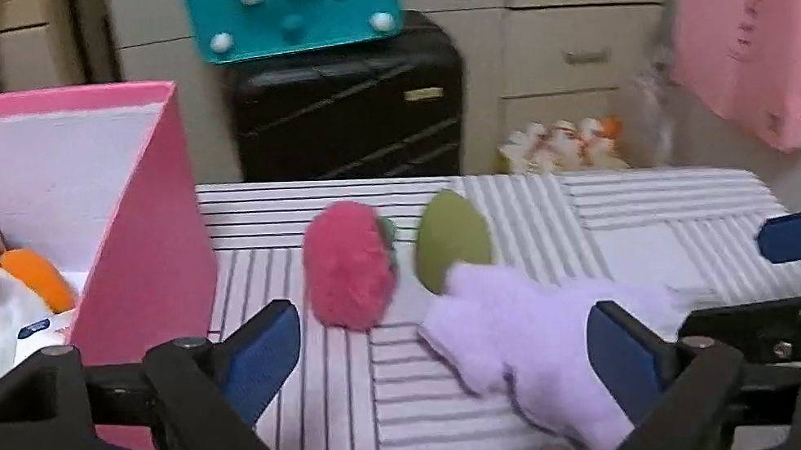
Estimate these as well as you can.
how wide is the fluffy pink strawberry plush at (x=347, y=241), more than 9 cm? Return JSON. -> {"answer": false}
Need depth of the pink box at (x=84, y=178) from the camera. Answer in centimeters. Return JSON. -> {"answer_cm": 25.6}
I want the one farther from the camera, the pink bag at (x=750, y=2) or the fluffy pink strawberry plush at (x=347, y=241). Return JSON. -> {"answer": "pink bag"}
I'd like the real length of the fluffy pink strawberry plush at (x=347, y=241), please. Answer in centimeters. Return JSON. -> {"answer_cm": 5.8}
